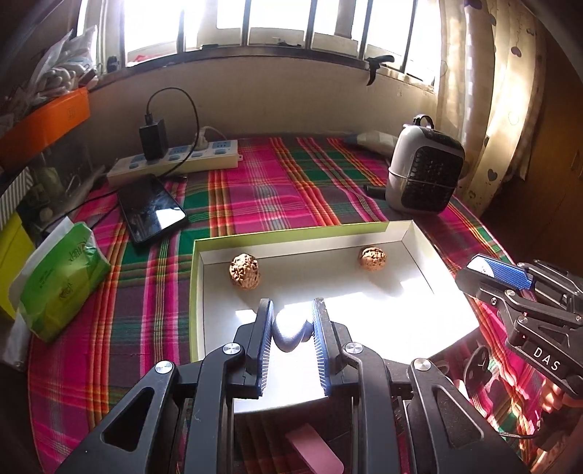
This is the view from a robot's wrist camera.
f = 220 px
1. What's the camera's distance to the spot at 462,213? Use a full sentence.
The estimated depth of the spot at 462,213 from the camera is 348mm.
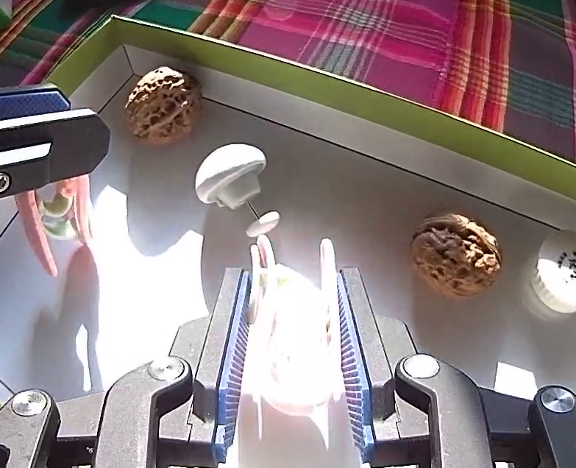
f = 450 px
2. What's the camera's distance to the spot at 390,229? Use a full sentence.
The estimated depth of the spot at 390,229 from the camera is 155mm.
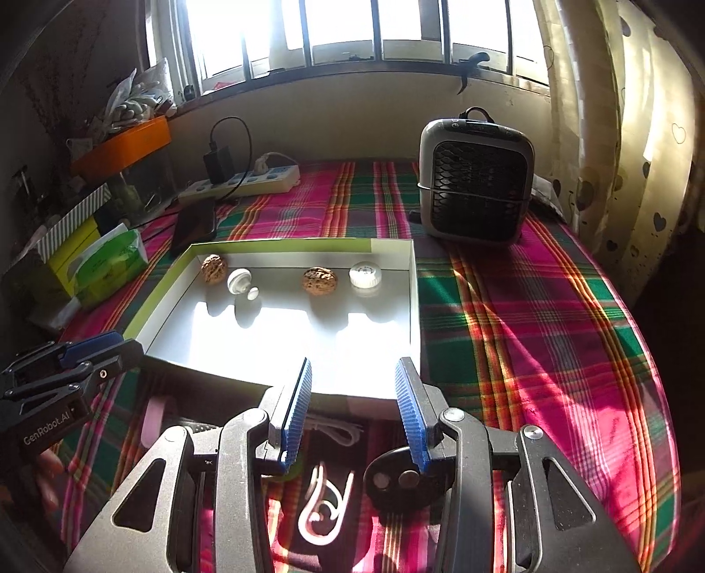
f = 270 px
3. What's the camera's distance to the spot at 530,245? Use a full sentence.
The estimated depth of the spot at 530,245 from the camera is 276mm.
